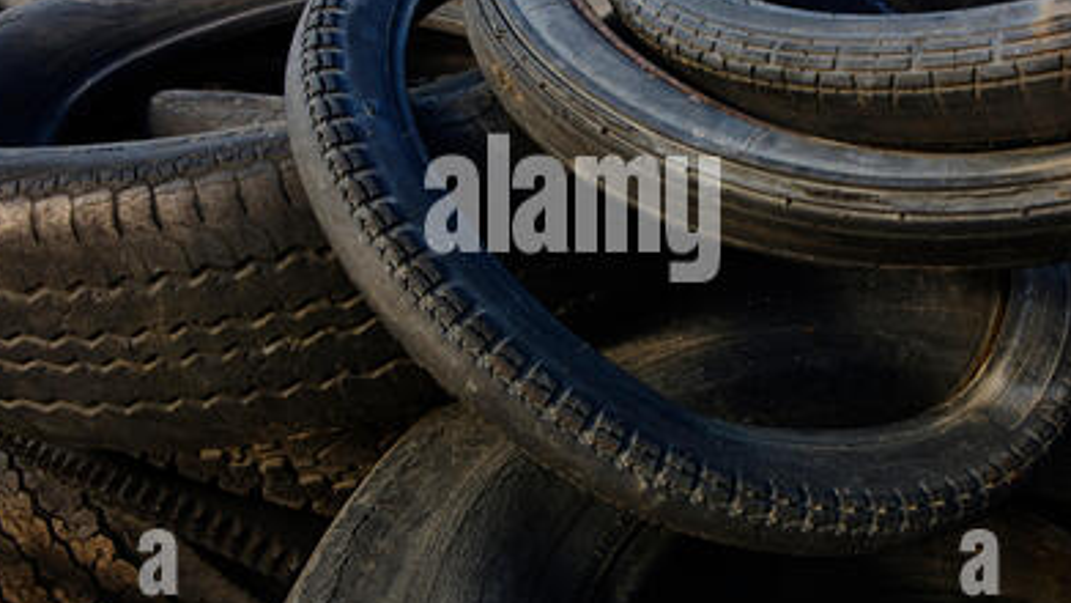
### how about the curved tire profile located at <590, 387>, is it farther than 3000 millimetres from the camera
Nope.

### Tell me how far into the scene the tire located at <628, 565> sits, measured from the camera. Use millimetres.
1152 millimetres.

### Which is nearer in depth, pixel <834, 311> or pixel <1017, 163>?
Pixel <1017, 163>.

### How far does the camera sit from pixel <609, 541>? Use millimetres.
1146 millimetres.

### What's the distance from my viewpoint to pixel <1, 354>? Use millimetres.
1175 millimetres.

### In the actual world, the tire located at <628, 565> is how far from the curved tire profile located at <590, 387>? Use millimetres.
166 millimetres.

